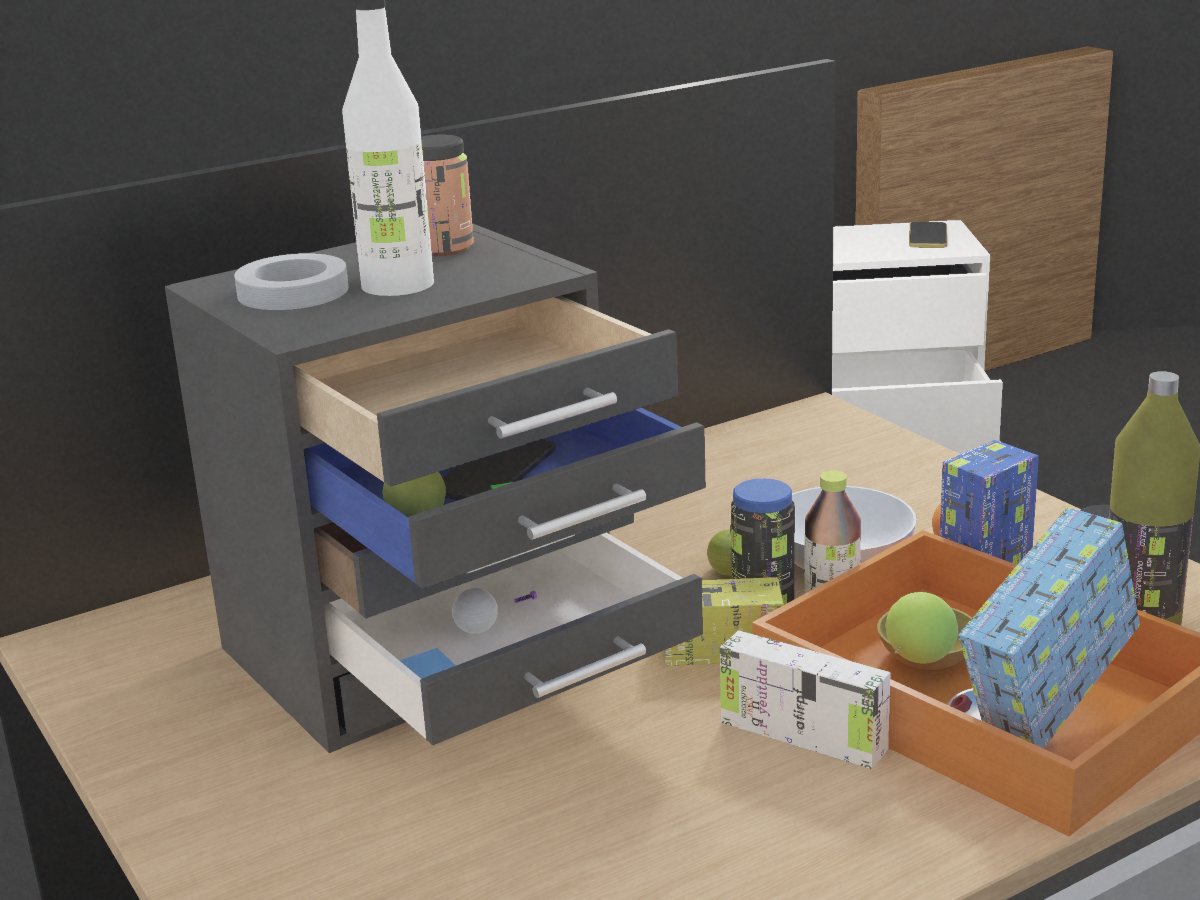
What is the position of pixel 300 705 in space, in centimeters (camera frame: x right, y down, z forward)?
(-32.0, 27.3, 177.5)

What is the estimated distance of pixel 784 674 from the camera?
168.7 centimetres

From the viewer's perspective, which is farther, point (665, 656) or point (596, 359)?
point (665, 656)

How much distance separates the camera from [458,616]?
1.727m

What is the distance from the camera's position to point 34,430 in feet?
6.364

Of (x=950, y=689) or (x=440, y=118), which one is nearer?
(x=950, y=689)

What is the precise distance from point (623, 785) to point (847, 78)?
10.893ft

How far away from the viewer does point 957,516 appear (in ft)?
6.401

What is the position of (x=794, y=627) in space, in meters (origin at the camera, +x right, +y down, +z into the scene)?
(0.215, 0.197, 1.841)

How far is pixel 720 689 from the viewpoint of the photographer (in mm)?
1742

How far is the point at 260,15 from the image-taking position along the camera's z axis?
4.497 m

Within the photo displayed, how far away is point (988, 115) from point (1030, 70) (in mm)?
174

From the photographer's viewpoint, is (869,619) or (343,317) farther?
(869,619)

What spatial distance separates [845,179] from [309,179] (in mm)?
2940

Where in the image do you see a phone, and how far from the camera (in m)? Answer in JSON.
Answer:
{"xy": [496, 469], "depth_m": 1.692}

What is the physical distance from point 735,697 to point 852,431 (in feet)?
2.639

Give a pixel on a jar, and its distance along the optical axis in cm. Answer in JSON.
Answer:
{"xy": [764, 533], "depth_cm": 191.0}

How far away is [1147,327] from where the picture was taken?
4941 millimetres

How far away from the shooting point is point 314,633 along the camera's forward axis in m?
1.684
